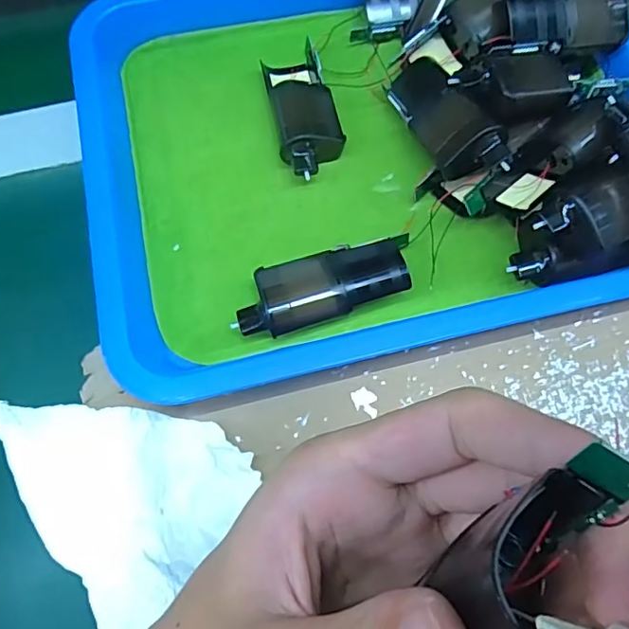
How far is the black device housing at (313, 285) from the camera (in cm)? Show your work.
Opposite edges: (235, 313), (409, 269)
True size ≈ 9.3 cm
Size in the image = √((409 - 235)² + (313 - 269)²) = 179 px
Focal length ≈ 550 px
Depth = focal length × true size / size in the image = 550 × 9.3 / 179 = 28.6 cm
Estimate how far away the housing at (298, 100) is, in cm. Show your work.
Opposite edges: (271, 67), (308, 181)
True size ≈ 7.1 cm
Size in the image = √((308 - 271)² + (181 - 67)²) = 120 px
Depth = focal length × true size / size in the image = 550 × 7.1 / 120 = 32.5 cm
